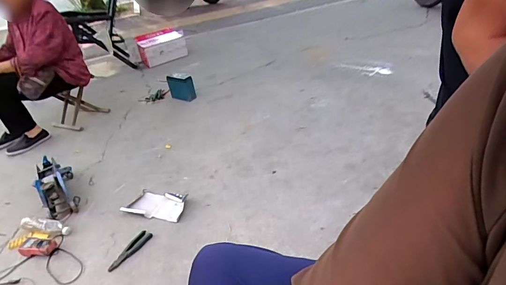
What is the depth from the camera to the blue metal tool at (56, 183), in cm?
148.4
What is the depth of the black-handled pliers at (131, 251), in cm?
122.5
